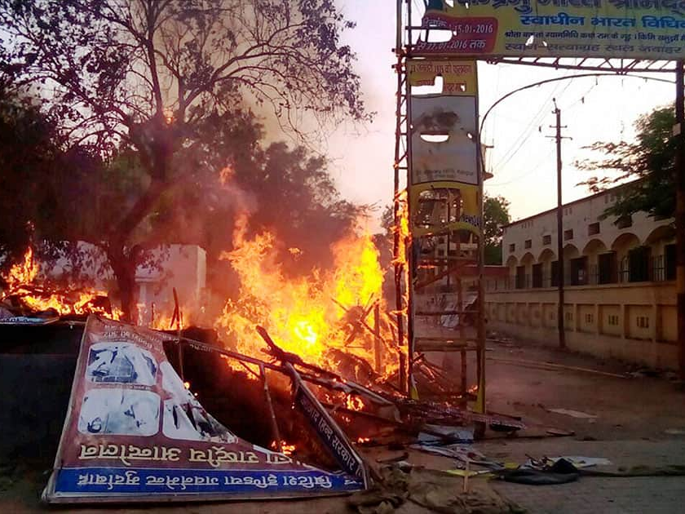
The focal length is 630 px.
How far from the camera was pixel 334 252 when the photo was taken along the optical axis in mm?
21608

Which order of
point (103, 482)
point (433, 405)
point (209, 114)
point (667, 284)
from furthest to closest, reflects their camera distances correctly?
point (667, 284) > point (209, 114) > point (433, 405) > point (103, 482)

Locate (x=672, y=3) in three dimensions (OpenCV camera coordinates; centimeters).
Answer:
(625, -480, 1208)

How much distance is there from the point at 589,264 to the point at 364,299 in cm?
1842

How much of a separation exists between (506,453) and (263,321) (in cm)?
658

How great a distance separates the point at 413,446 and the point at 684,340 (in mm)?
9659

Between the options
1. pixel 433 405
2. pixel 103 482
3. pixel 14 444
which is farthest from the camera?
pixel 433 405

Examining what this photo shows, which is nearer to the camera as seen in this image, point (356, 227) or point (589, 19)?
point (589, 19)

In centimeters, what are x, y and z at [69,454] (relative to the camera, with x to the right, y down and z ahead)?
(-252, 182, 580)

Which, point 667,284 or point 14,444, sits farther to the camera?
point 667,284

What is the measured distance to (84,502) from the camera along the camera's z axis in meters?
5.57

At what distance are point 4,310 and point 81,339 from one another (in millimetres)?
2441

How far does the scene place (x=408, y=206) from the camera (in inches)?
431

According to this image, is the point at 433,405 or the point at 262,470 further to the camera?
the point at 433,405

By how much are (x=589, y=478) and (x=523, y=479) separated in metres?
0.85

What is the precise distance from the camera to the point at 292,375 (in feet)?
26.5

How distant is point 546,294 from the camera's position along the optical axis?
29165 millimetres

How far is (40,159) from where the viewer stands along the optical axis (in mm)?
10369

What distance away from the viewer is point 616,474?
7308 mm

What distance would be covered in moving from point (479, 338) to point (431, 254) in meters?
1.63

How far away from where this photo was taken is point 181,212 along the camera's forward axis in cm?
1593

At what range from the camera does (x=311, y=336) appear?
1366 centimetres

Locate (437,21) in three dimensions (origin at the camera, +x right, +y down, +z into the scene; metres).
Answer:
(1.68, -4.17, 11.24)
